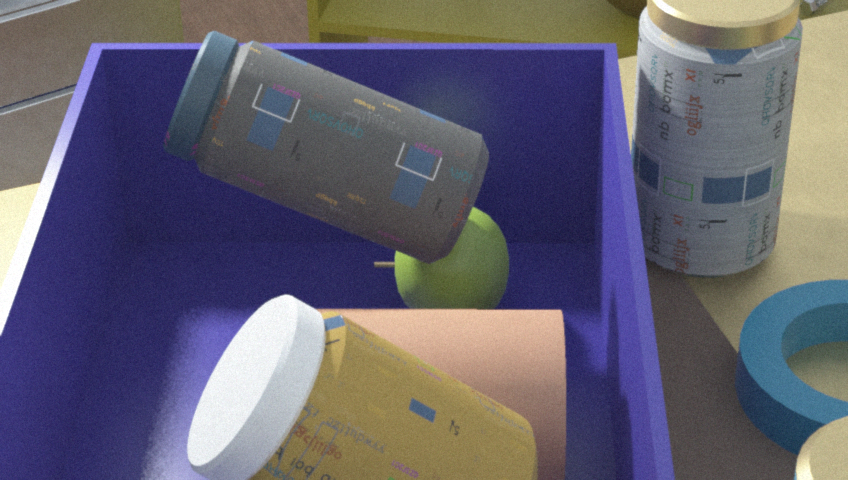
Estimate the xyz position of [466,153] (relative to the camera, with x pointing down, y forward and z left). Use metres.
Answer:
(-0.039, 0.786, -0.019)

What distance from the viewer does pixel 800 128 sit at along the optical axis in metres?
1.03

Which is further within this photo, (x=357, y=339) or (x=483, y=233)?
(x=483, y=233)

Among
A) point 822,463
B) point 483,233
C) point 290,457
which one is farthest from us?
point 483,233

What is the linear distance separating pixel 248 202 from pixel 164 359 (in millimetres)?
107

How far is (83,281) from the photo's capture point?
82.8 centimetres

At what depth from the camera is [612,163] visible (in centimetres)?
81.0

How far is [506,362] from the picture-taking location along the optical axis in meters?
0.71

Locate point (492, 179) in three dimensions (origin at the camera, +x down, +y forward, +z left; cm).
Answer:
(-3.1, 90.6, -3.5)

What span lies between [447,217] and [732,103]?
15.9 cm

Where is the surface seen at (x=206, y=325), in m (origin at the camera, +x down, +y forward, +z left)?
(0.043, 0.875, 0.109)

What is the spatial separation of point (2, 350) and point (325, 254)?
0.27 m

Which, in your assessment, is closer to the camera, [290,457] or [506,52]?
[290,457]

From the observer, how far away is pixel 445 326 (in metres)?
0.73

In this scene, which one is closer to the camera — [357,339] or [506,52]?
[357,339]

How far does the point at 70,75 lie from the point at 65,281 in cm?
123.2

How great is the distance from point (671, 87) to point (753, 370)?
14.3 centimetres

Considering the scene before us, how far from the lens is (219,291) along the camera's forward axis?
0.90 meters

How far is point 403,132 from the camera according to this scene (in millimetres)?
781

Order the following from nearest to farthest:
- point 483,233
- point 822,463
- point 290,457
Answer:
1. point 290,457
2. point 822,463
3. point 483,233

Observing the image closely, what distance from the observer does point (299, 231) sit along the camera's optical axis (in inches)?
36.55

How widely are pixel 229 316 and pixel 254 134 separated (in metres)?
0.14

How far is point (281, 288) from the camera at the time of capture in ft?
2.95
